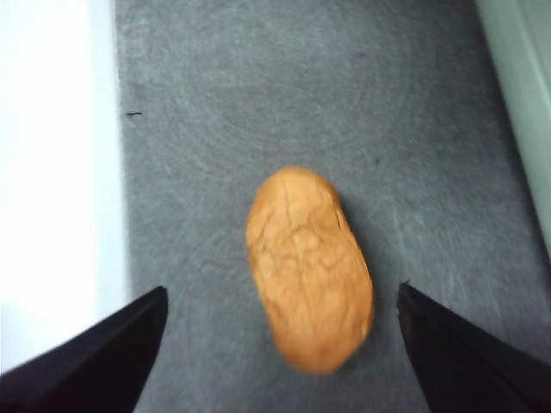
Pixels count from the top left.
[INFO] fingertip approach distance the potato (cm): 3
